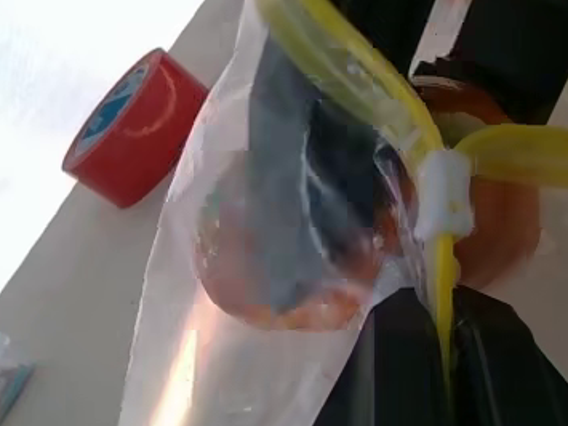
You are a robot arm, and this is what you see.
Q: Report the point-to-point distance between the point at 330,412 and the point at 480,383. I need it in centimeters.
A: 1.7 centimeters
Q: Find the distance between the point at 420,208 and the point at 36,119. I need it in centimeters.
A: 80.0 centimeters
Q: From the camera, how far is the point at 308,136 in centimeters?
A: 12.2 centimeters
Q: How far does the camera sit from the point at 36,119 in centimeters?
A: 82.0 centimeters
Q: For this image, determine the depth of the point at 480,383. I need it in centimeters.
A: 6.6 centimeters
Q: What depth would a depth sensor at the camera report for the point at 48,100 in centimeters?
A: 82.5 centimeters
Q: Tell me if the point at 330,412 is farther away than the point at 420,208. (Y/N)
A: N
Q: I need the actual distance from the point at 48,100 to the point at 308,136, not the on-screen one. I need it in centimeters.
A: 76.9 centimeters
